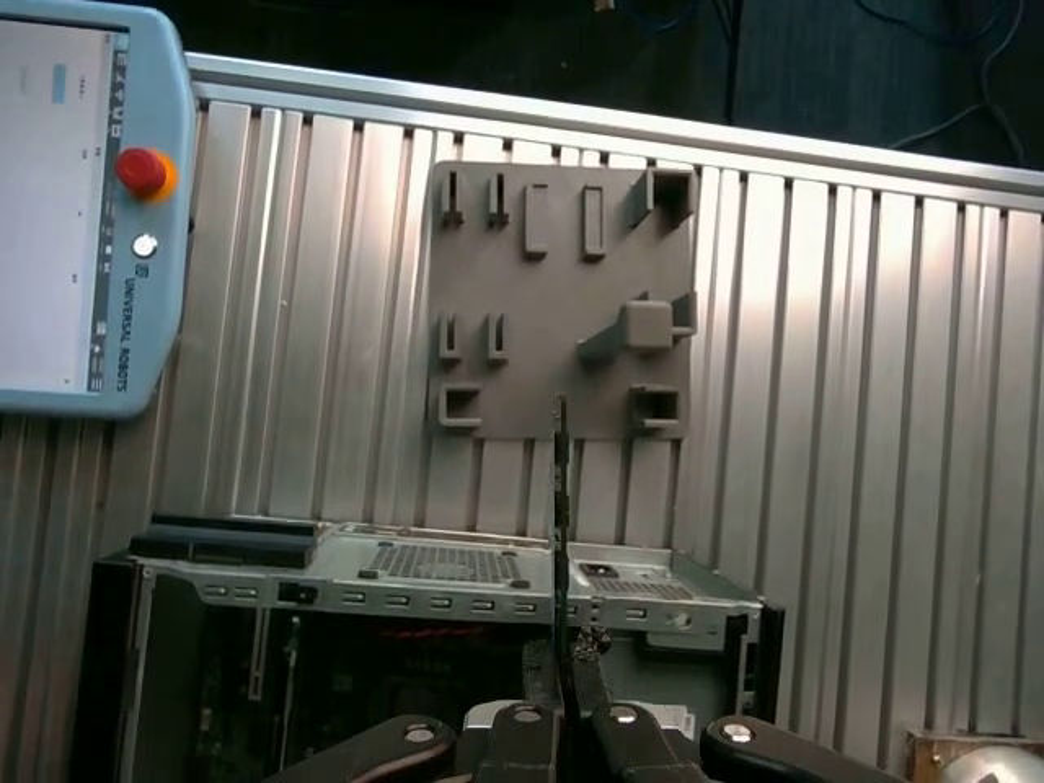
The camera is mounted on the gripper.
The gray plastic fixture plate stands 5.7 inches high.
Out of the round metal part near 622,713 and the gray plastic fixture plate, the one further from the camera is the gray plastic fixture plate.
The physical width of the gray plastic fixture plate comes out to 8.0 inches.
